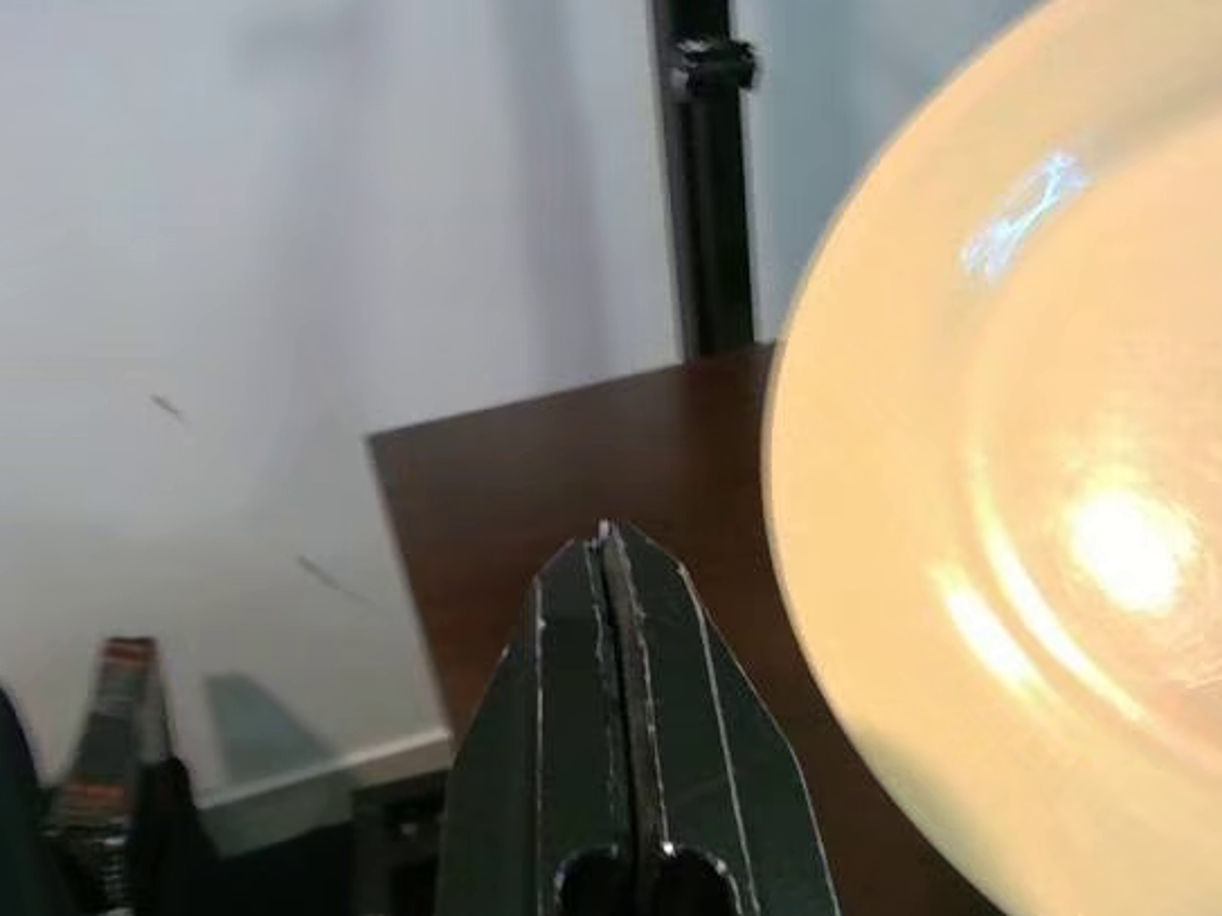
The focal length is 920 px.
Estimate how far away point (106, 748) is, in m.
0.766
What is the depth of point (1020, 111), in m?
0.162
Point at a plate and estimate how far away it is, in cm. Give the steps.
Position in the image: (1002, 424)
Edges: (1002, 39), (1002, 908)
Span in the image = 908 - 39 = 869 px
Real span ≈ 14.3 cm
Depth = focal length * real span / span in the image = 920 * 14.3 / 869 = 15.1 cm
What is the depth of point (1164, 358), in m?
0.153
